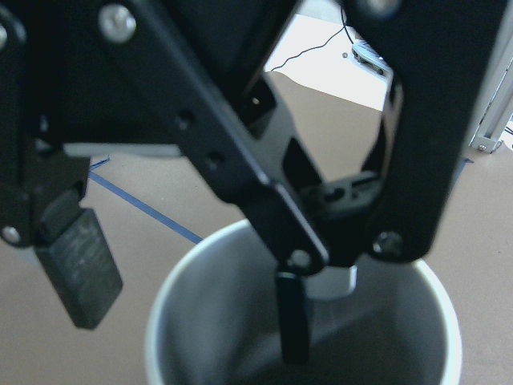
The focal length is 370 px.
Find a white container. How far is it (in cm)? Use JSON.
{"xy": [393, 332], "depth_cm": 13.3}
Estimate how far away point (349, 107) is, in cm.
63.8
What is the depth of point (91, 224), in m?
0.12
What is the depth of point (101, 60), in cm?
7.9
